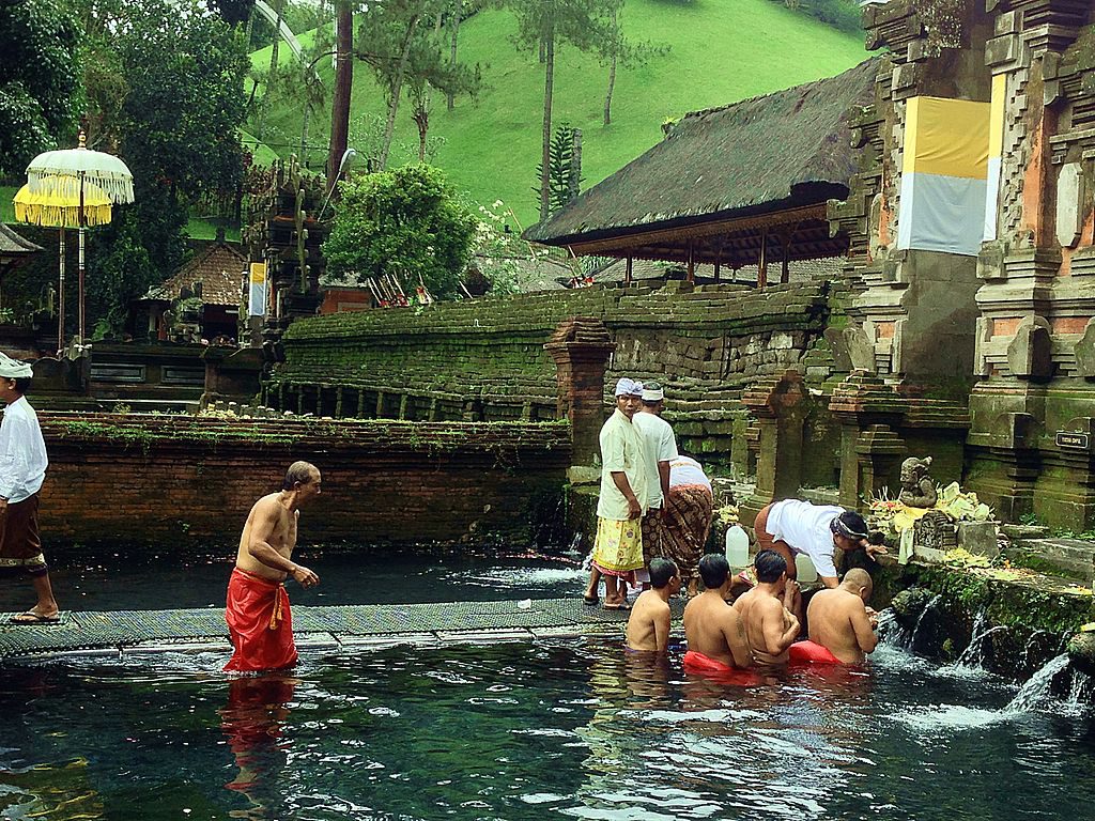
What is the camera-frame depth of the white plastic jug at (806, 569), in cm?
1039.8
